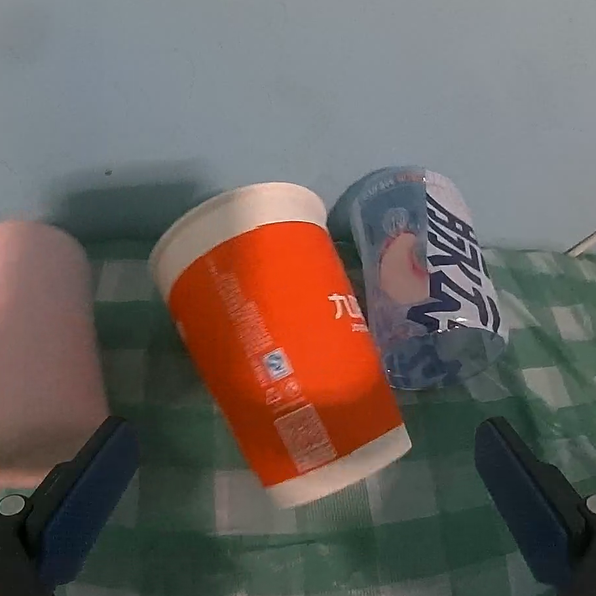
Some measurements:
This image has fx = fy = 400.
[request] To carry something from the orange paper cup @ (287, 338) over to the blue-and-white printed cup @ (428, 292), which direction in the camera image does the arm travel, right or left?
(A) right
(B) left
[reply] A
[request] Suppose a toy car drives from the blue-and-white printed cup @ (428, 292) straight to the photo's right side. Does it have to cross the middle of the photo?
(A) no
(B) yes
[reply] A
